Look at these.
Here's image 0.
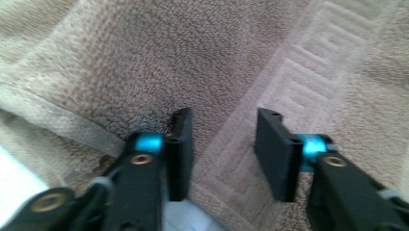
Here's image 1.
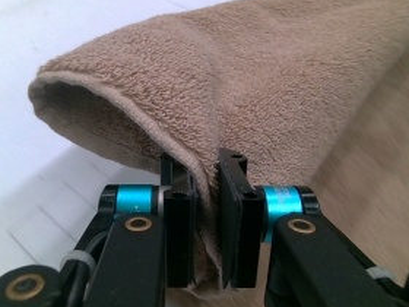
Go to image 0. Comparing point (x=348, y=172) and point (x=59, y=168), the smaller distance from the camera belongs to point (x=348, y=172).
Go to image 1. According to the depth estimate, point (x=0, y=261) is 14.5 centimetres from the camera.
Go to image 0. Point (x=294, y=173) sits 7.5 centimetres from the camera.
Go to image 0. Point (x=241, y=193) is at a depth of 11.8 centimetres.
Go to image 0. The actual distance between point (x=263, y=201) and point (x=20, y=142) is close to 11.6 centimetres.
